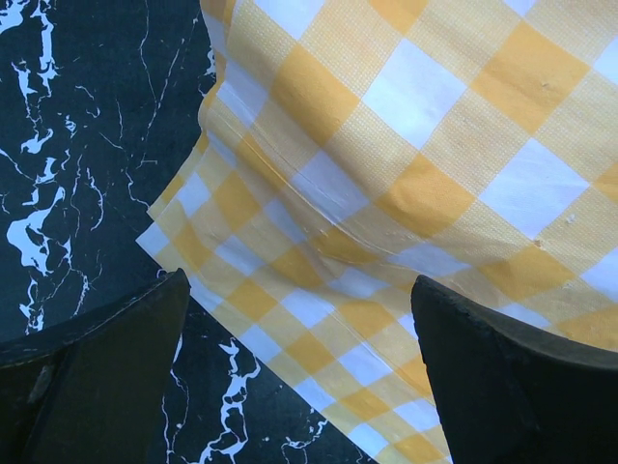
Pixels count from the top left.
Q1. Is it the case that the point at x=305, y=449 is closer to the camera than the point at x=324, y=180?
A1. no

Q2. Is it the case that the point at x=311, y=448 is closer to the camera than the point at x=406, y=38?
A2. no

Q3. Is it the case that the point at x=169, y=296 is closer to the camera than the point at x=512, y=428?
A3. no

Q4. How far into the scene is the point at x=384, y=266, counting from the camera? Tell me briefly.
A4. I'd estimate 16.8 cm.

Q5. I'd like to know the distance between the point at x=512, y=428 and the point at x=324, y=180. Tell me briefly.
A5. Close to 9.4 cm.

